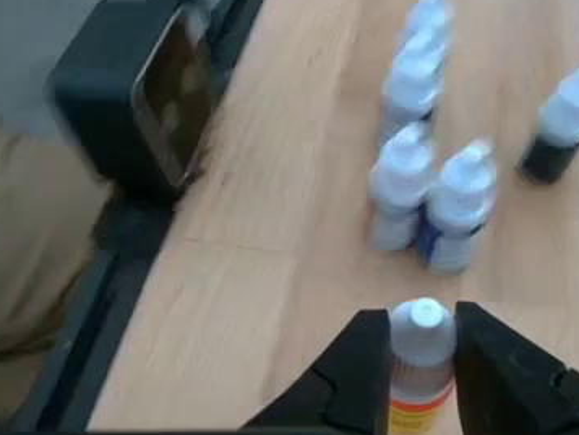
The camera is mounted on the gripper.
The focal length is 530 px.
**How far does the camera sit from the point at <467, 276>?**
Estimated at 169 mm.

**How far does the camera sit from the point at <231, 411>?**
Estimated at 151 mm.

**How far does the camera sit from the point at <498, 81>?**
Estimated at 220 mm.

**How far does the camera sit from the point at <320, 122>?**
Estimated at 211 mm.

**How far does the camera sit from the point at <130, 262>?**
Estimated at 182 mm.

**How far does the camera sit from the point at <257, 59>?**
Estimated at 234 mm.

